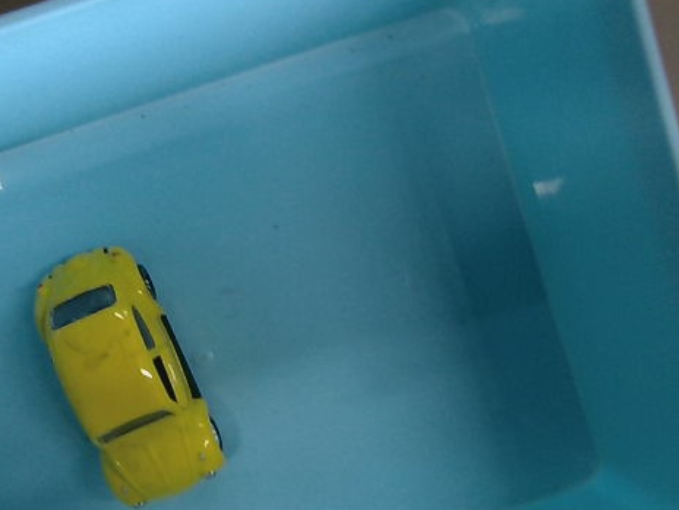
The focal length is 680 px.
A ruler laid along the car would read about eleven centimetres.
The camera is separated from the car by twenty-six centimetres.
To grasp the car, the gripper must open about five centimetres.
